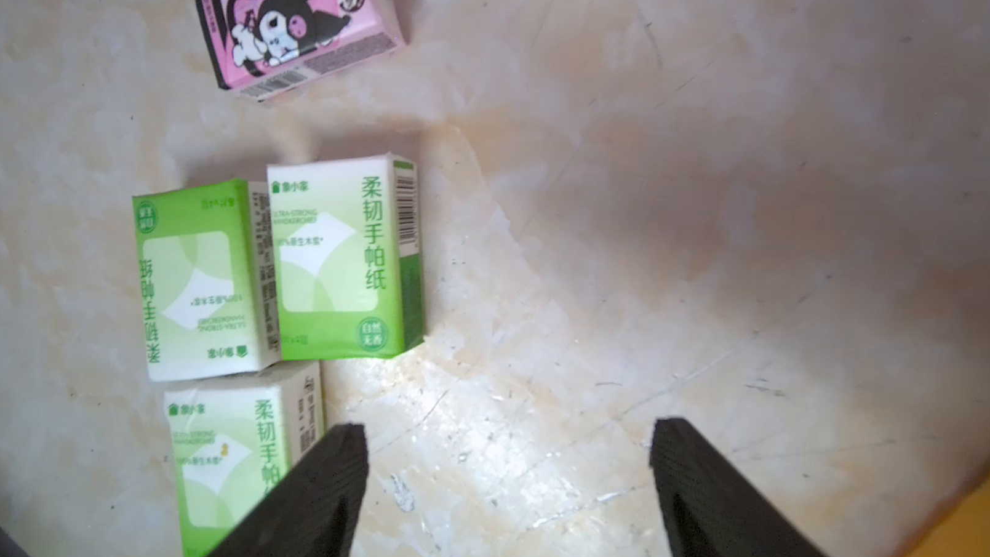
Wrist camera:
(1) Scanning this photo from bottom to top, which of the green pack @ (342, 205) or the pink boxed pack @ (297, 13) do you reach last? Answer in JSON.
Solution: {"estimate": "the pink boxed pack"}
(2) To drag the green pack @ (342, 205) toward the middle of the image, which side of it do you hold, right or left? Answer in JSON.
Solution: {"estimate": "right"}
(3) If the photo were rotated a quarter turn counterclockwise, would the green pack @ (342, 205) end up nearer the top or bottom? Answer in JSON.
Solution: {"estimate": "bottom"}
